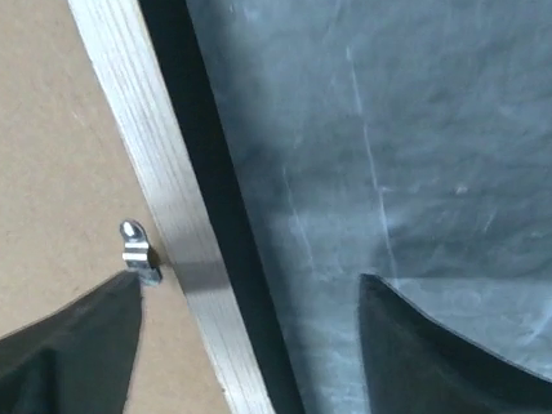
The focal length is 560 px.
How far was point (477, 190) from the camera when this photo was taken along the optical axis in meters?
0.134

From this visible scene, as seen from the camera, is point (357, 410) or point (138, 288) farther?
point (357, 410)

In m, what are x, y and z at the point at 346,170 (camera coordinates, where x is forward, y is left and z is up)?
(0.140, -0.017, 0.009)

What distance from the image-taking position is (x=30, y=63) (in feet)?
0.461

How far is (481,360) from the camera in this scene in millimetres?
87

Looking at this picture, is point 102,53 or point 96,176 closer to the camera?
point 102,53

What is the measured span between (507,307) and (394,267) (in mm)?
32

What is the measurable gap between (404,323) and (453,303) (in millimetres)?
58

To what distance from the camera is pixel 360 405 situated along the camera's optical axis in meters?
0.192

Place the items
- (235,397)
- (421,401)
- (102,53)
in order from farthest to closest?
(235,397) > (102,53) > (421,401)

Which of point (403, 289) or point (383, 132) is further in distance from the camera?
point (403, 289)

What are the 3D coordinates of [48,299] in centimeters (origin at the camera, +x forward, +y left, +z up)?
(19.8, 8.1, -3.3)

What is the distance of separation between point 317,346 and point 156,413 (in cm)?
8.6

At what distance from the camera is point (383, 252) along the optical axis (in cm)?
15.1

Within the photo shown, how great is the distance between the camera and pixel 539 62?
0.114 m

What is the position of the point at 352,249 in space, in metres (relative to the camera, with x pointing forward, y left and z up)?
(0.154, -0.021, -0.012)

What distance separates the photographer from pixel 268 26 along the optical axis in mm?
123

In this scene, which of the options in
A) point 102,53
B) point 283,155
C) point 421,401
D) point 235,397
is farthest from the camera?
point 235,397

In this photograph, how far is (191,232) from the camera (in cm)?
14.2

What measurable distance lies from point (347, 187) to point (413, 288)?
1.45 inches

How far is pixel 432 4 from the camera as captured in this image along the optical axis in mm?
112
